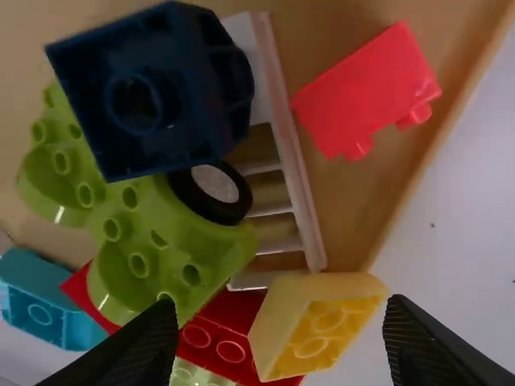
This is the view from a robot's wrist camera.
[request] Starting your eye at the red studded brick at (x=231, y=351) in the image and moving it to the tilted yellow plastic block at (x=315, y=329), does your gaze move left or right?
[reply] Right
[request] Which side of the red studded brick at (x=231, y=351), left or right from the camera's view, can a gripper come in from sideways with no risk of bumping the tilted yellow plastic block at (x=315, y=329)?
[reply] Left
